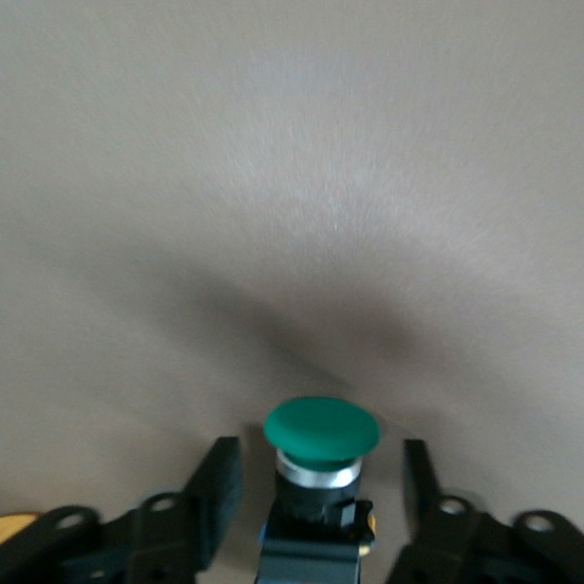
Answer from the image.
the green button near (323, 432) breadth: 3.8 cm
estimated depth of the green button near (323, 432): 15.5 cm
